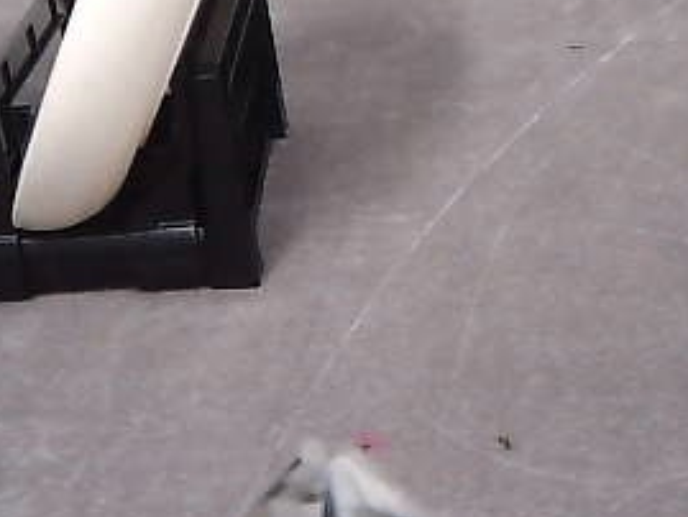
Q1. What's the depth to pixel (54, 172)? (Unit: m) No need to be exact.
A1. 0.33

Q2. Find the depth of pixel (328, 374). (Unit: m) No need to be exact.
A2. 0.34

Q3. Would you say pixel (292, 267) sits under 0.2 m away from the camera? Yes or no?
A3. No.

